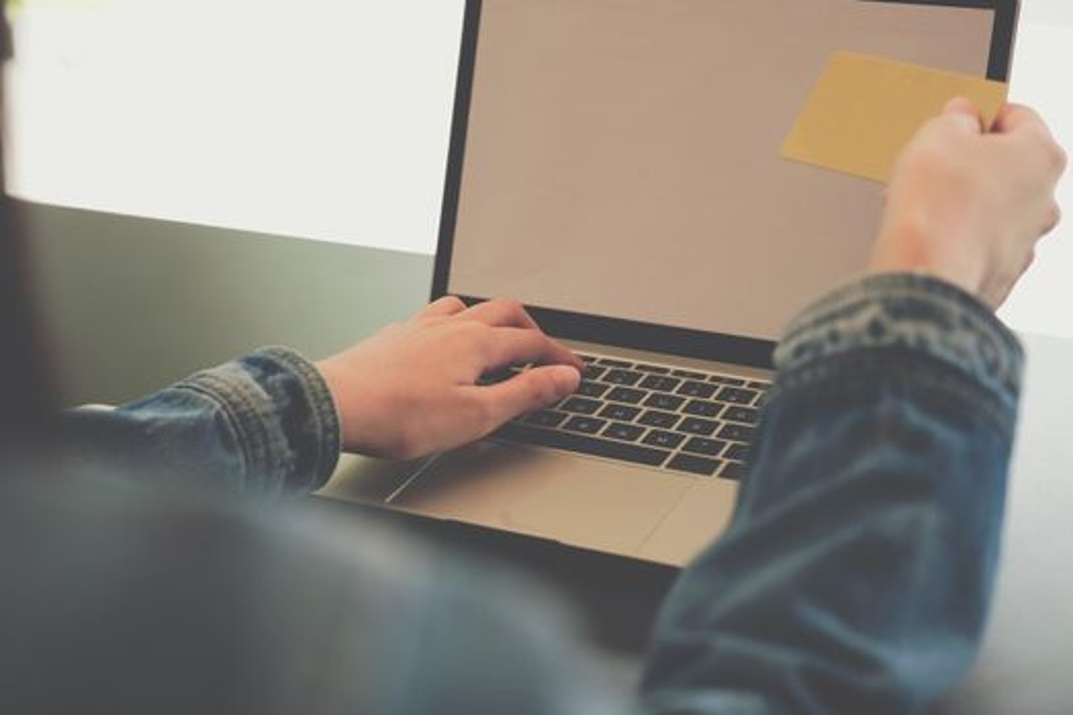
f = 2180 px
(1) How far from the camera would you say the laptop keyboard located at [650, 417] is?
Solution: It's 1.184 meters away.
